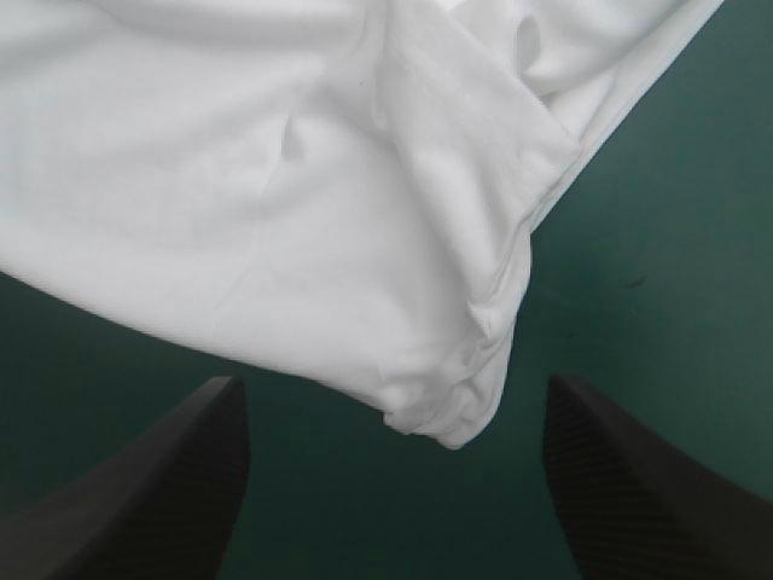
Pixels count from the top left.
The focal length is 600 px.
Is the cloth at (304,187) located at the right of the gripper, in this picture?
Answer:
No
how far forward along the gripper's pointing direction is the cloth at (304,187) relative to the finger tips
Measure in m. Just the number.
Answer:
0.157
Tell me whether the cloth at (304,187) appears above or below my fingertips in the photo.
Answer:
Above
